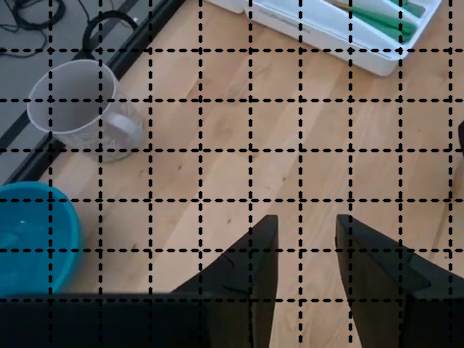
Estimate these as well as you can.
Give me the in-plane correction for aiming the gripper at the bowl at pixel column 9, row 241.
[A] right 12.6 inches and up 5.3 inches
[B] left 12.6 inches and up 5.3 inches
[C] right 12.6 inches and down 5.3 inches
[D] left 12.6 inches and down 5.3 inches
[D]
